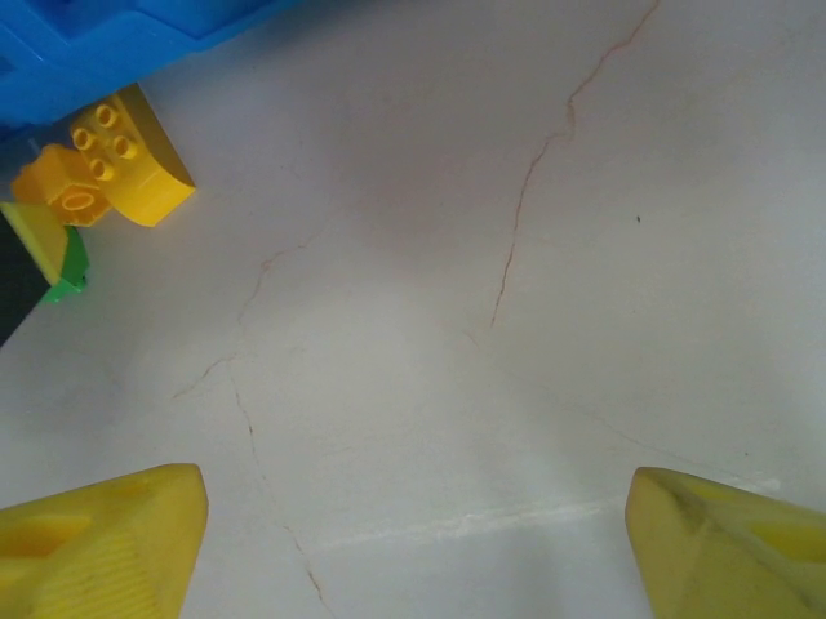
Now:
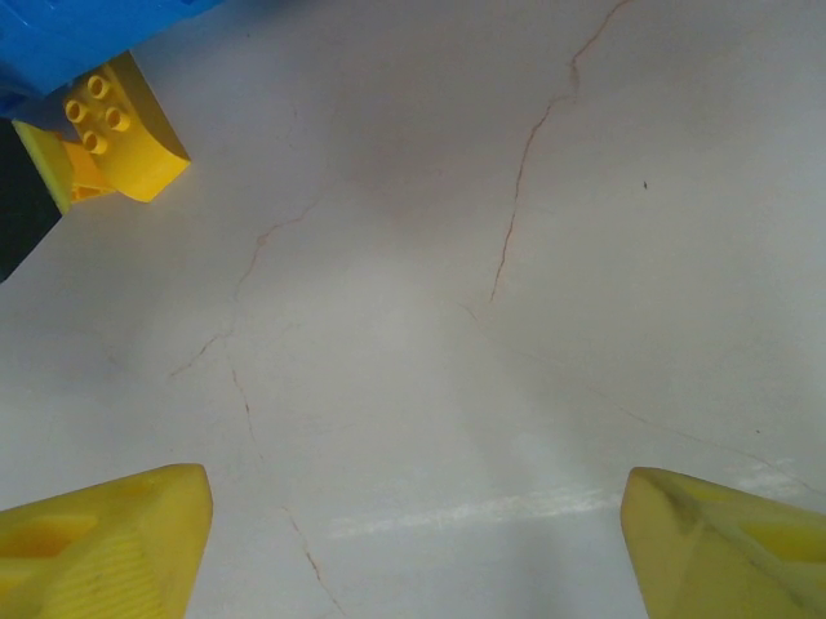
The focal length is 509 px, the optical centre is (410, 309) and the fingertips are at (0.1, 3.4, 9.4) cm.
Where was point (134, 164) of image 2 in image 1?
[139, 190]
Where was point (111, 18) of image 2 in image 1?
[124, 54]
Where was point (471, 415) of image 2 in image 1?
[472, 436]
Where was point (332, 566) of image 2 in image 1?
[334, 585]
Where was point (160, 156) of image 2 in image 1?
[166, 183]
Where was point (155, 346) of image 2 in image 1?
[158, 368]
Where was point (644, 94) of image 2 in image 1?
[637, 132]
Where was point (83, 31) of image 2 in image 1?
[95, 66]
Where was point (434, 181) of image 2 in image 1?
[435, 211]
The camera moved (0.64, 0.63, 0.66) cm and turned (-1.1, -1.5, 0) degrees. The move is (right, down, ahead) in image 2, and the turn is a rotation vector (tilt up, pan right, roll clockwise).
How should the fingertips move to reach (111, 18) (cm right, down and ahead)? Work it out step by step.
Match in image 1: (124, 54)
Lens distortion: small
Corrected for the turn = (124, 54) rotated by (1.1, 1.5, 0) degrees = (139, 45)
Shift in x = 139 - 111 = 28 px
Pixels from centre = 139 - 410 = -271 px
Depth = (focal length · move right - pixels from centre · move ahead) / shift = (509 · 0.64 - (-271) · 0.66) / 28 = (325.76 - (-178.86)) / 28 = 504.62 / 28 = 18.0 cm
Right of the camera ≈ -10.7 cm
Down from the camera ≈ -10.4 cm
From the fingertips = (right, down, depth) - fingertips = (-10.7, -10.4, 18.0) - (0.1, 3.4, 9.4) = (-10.8, -13.8, 8.6) cm
If I closed now, would that point be between the fingertips? no
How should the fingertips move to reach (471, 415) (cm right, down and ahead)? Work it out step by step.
Match in image 1: (472, 436)
Lens distortion: small
Corrected for the turn = (472, 436) rotated by (1.1, 1.5, 0) degrees = (485, 426)
Shift in x = 485 - 471 = 14 px
Pixels from centre = 485 - 410 = 75 px
Depth = (focal length · move right - pixels from centre · move ahead) / shift = (509 · 0.64 - 75 · 0.66) / 14 = (325.76 - 49.5) / 14 = 276.26 / 14 = 19.7 cm
Right of the camera = (x - centre x) · depth / focal length = (471 - 410) · 19.7 / 509 = 2.4 cm
Down from the camera = (y - centre y) · depth / focal length = (415 - 309) · 19.7 / 509 = 4.1 cm
From the fingertips = (right, down, depth) - fingertips = (2.4, 4.1, 19.7) - (0.1, 3.4, 9.4) = (2.3, 0.7, 10.3) cm
If I closed now, would that point be between the fingertips? no
